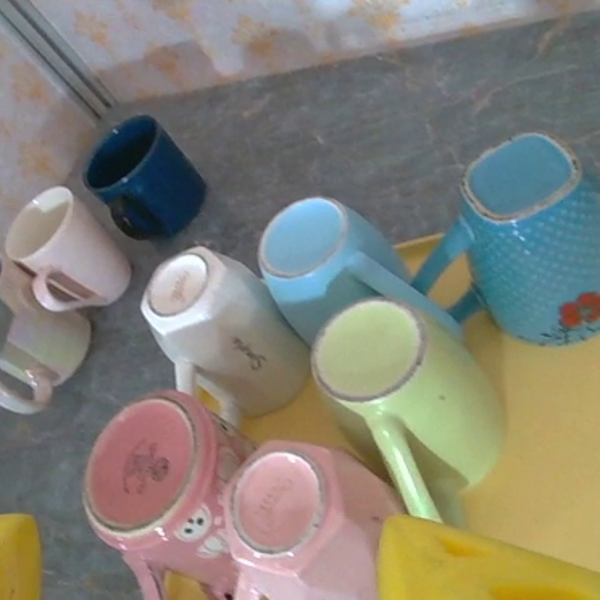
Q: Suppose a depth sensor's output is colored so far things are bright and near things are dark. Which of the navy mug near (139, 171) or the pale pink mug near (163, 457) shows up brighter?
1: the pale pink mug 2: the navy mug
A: 2
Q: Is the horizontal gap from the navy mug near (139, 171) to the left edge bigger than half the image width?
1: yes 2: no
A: 2
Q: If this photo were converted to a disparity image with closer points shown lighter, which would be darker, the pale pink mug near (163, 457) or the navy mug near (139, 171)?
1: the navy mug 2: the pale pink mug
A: 1
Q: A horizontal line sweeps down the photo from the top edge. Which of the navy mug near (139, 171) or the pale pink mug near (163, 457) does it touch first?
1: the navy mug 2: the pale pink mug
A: 1
